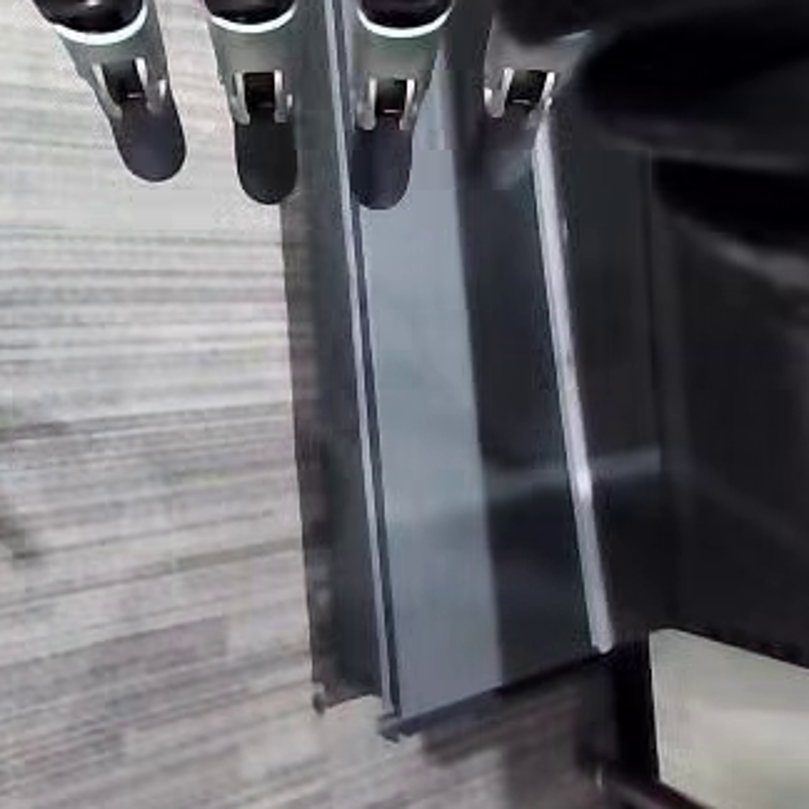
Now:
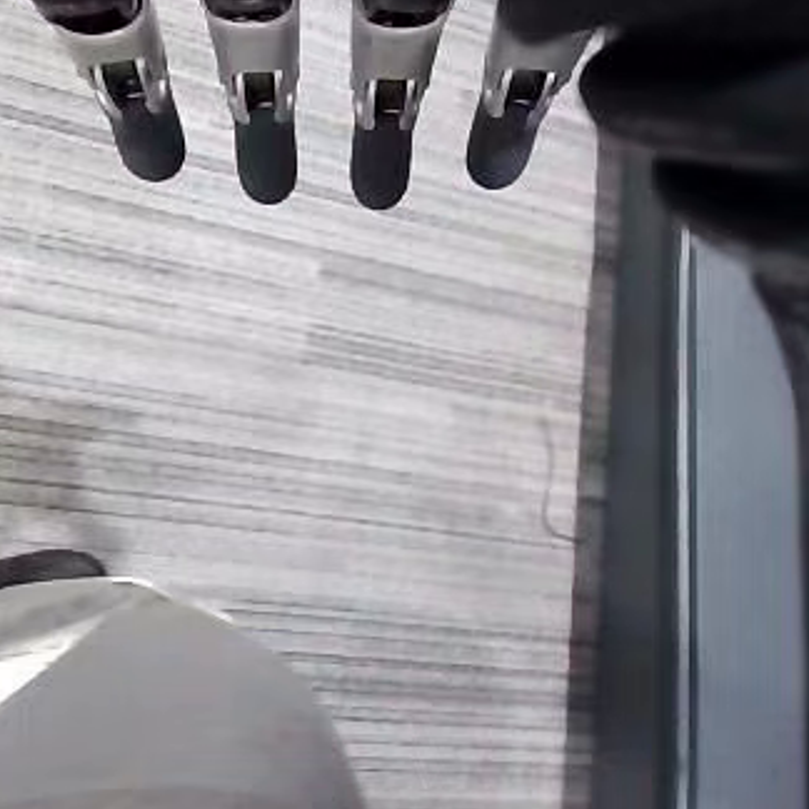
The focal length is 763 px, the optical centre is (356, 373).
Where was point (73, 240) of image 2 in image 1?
out of view
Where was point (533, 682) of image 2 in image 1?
[248, 284]
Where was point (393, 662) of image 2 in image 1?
[104, 274]
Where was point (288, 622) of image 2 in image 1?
out of view
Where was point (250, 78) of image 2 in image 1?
on the gripper
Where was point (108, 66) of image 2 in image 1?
on the gripper
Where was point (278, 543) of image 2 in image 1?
out of view
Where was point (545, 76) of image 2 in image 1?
on the gripper
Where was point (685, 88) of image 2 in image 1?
on the gripper
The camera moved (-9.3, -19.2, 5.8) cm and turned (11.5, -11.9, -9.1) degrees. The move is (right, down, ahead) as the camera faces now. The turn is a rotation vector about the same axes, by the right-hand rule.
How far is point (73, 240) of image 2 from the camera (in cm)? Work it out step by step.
In image 1: out of view, so can't triangulate
Depth ≈ 56.0 cm
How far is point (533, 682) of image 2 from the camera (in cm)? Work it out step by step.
In image 1: (248, 284)
Lens distortion: small
Corrected for the turn = (248, 284) rotated by (-11.5, 11.9, 9.1) degrees = (410, 434)
Shift in y = 434 - 682 = -248 px
Pixels from centre = 434 - 373 = 61 px
Depth = (focal length · move down - pixels from centre · move ahead) / shift = (763 · (-19.2) - 61 · 5.8) / (-248) = (-14649.6 - 353.8) / (-248) = -15003.4 / (-248) = 60.5 cm
